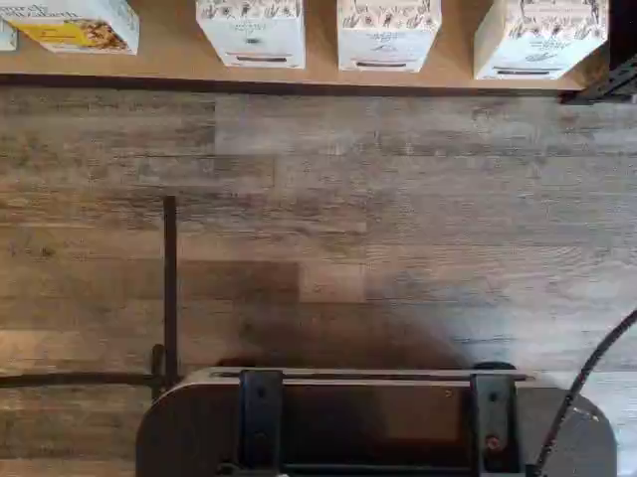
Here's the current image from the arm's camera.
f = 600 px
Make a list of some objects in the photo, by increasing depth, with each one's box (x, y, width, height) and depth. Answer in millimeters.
white cardboard box: [474, 0, 134, 80]; 708 mm
white cardboard box: [337, 0, 105, 73]; 727 mm
white cardboard box: [197, 0, 109, 69]; 756 mm
white cardboard box: [0, 0, 139, 55]; 803 mm

